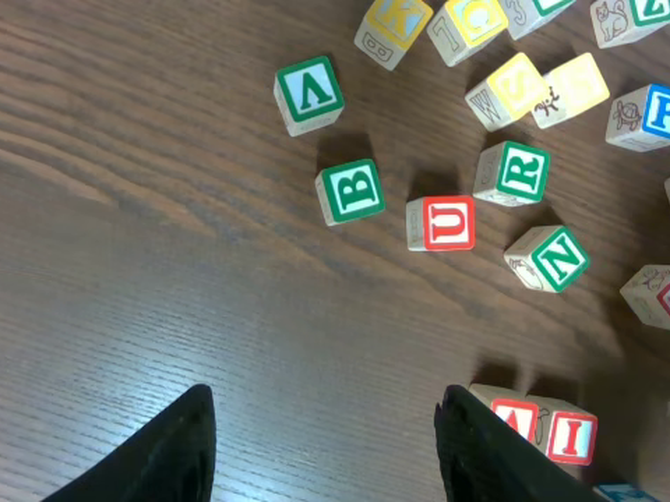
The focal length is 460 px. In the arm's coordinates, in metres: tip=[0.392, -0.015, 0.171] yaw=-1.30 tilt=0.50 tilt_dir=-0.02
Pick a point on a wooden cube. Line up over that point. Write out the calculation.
Wooden cube: pixel (665, 294)
Going straight down, the gripper lands at: (273, 314)
Offset right in the image ≈ 0.235 m
Offset up in the image ≈ 0.015 m
Image right, in the arm's axes = (cos(yaw), sin(yaw)) = (cos(-1.30), sin(-1.30)) = (0.267, -0.964)
Image up, in the arm's axes = (-sin(yaw), cos(yaw)) = (0.964, 0.267)
Move = offset right × image right + offset up × image up = 0.235 × (0.267, -0.964) + 0.015 × (0.964, 0.267) = (0.077, -0.223) m
Target = tip + move = (0.392, -0.015) + (0.077, -0.223) = (0.469, -0.238) m
Length of the move = √(0.077² + (-0.223)²) = 0.236 m
Lined up before moving (within 0.02 m)? 0.236 ≥ 0.02, so no
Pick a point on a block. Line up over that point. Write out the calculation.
Block: pixel (547, 258)
Going straight down, the gripper lands at: (273, 314)
Offset right in the image ≈ 0.156 m
Offset up in the image ≈ 0.036 m
Image right, in the arm's axes = (cos(yaw), sin(yaw)) = (cos(-1.30), sin(-1.30)) = (0.267, -0.964)
Image up, in the arm's axes = (-sin(yaw), cos(yaw)) = (0.964, 0.267)
Move = offset right × image right + offset up × image up = 0.156 × (0.267, -0.964) + 0.036 × (0.964, 0.267) = (0.076, -0.141) m
Target = tip + move = (0.392, -0.015) + (0.076, -0.141) = (0.468, -0.156) m
Length of the move = √(0.076² + (-0.141)²) = 0.160 m
Lined up before moving (within 0.02 m)? 0.160 ≥ 0.02, so no
